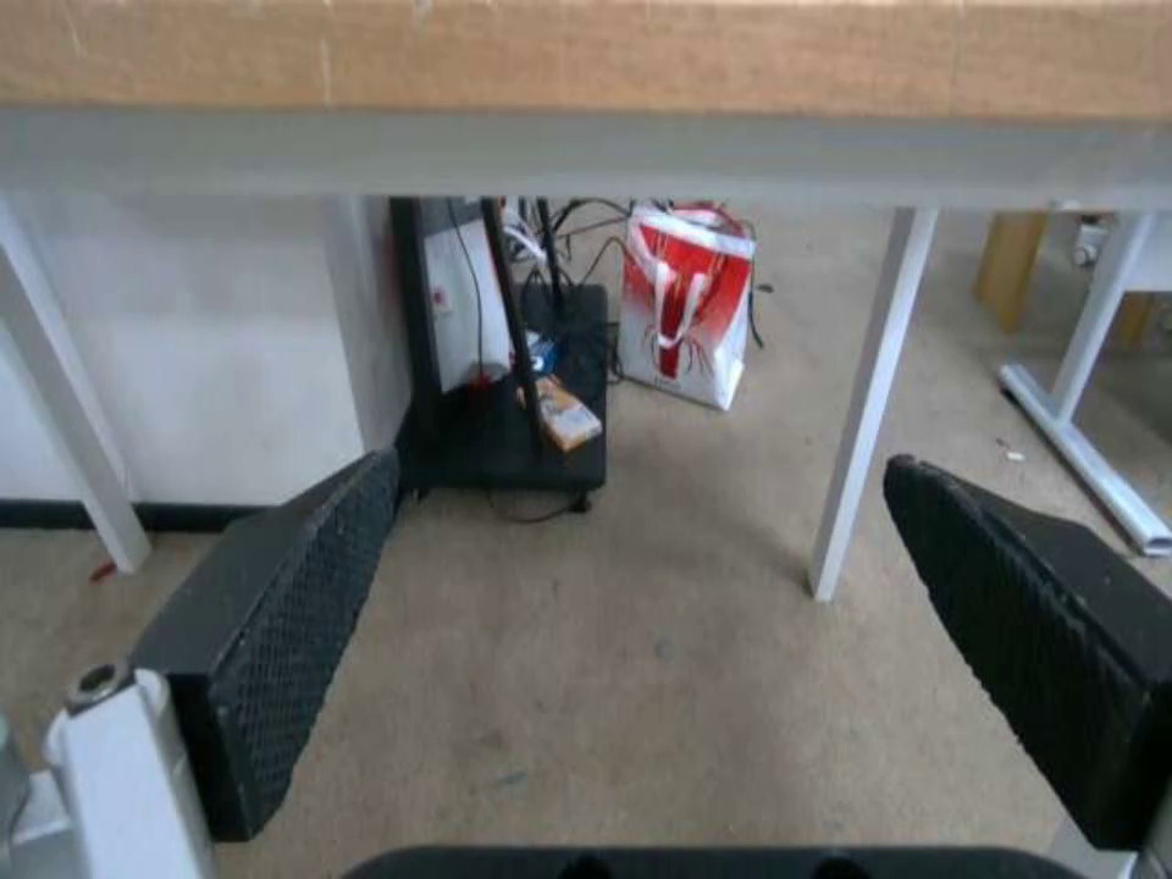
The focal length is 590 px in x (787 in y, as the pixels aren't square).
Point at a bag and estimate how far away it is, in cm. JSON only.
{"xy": [690, 254], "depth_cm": 126.9}
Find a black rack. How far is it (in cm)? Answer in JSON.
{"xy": [465, 437], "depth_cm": 115.7}
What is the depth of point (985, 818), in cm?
73.7
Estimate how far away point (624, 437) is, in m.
1.293
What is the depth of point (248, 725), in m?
0.065
